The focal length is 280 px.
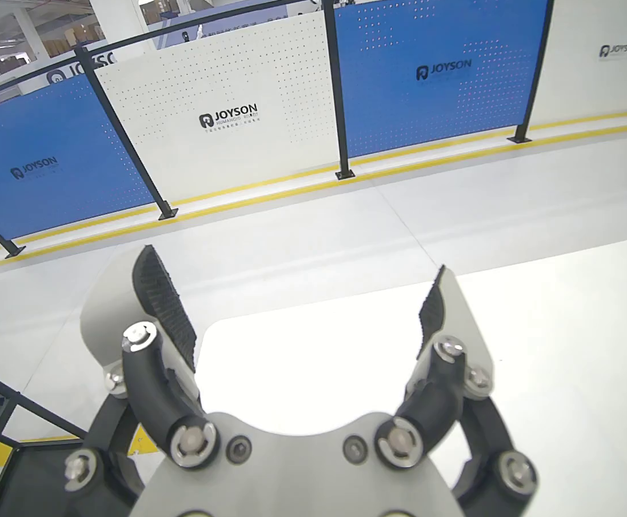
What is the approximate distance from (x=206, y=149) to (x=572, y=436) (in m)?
2.067

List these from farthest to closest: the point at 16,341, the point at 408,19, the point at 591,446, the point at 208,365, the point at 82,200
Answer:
1. the point at 82,200
2. the point at 408,19
3. the point at 16,341
4. the point at 208,365
5. the point at 591,446

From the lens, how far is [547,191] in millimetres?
1581

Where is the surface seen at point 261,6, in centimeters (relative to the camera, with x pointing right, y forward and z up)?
(-27.9, 139.6, 136.2)

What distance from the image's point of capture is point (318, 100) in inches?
68.75

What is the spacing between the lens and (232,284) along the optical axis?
144.1 cm

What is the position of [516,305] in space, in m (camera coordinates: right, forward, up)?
(0.305, 0.405, -0.071)

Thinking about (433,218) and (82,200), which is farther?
(82,200)

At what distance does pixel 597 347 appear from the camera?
34.0cm

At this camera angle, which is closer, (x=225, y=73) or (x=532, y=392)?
(x=532, y=392)

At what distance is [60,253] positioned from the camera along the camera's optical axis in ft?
6.123

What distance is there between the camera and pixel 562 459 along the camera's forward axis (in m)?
0.262

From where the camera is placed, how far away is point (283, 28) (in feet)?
4.837

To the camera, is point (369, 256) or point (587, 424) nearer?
point (587, 424)

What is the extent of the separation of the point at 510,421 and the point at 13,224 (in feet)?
9.714

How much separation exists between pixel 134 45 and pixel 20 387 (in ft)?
6.071

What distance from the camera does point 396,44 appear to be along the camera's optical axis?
161.7 centimetres

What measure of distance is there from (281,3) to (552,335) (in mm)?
1890

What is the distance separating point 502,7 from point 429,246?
1.596 m

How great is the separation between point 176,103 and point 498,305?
1.922 metres

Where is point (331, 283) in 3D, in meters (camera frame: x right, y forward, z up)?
(0.086, 1.338, -0.122)

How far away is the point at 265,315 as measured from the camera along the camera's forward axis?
0.462 meters

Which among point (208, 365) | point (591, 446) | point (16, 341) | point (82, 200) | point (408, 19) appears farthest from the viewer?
point (82, 200)
